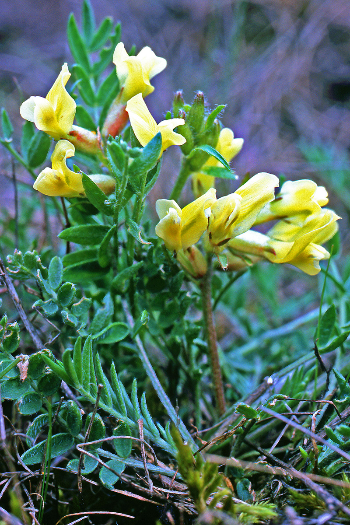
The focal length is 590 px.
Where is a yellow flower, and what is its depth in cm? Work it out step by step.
Pixel: (289, 242)
Edge pixels: (229, 252), (334, 233)
Apparent span = √((334 - 229)² + (252 - 233)²) = 107 px
Actual span ≈ 3.6 cm
Depth = focal length × actual span / apparent span = 590 × 3.6 / 107 = 19.9 cm
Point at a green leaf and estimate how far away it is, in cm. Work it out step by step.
Pixel: (89, 368)
Edge pixels: (89, 336), (92, 394)
Apparent span = √((92 - 89)² + (394 - 336)²) = 58 px
Actual span ≈ 1.7 cm
Depth = focal length × actual span / apparent span = 590 × 1.7 / 58 = 17.3 cm
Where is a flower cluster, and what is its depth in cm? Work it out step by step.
Pixel: (245, 215)
Edge pixels: (155, 232), (337, 220)
Apparent span = √((337 - 155)² + (232 - 220)²) = 182 px
Actual span ≈ 5.9 cm
Depth = focal length × actual span / apparent span = 590 × 5.9 / 182 = 19.1 cm
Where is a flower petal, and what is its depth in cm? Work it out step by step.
Pixel: (62, 100)
Edge pixels: (63, 64), (65, 133)
Apparent span = √((65 - 63)² + (133 - 64)²) = 69 px
Actual span ≈ 2.1 cm
Depth = focal length × actual span / apparent span = 590 × 2.1 / 69 = 18.0 cm
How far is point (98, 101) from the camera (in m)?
0.24
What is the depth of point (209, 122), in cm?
18.5
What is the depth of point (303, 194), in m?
0.19
